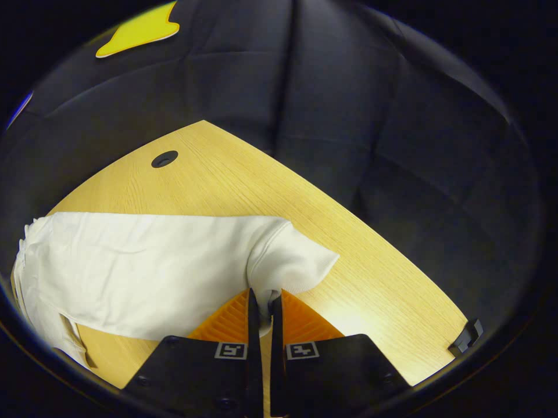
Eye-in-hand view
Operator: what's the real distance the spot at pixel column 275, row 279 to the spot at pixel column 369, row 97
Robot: 47.9 cm
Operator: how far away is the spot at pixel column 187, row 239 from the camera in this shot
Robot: 18.0 cm
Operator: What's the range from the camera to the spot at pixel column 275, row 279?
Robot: 14.2 cm
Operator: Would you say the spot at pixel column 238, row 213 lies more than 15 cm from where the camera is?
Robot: yes
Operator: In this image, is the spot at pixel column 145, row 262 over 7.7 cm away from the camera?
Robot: yes
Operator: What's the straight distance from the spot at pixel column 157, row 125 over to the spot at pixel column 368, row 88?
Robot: 51.2 cm
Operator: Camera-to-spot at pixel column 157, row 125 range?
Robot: 32.7 cm
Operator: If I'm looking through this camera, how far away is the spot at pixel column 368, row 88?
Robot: 31.8 cm
